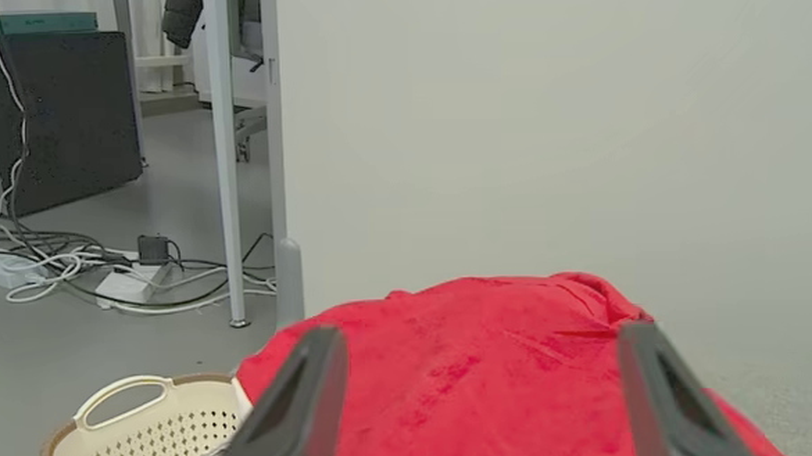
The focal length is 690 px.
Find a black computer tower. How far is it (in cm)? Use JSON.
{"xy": [70, 67], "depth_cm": 201.2}
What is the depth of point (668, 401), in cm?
8.8
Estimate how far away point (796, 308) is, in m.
0.80
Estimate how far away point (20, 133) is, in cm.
189.0
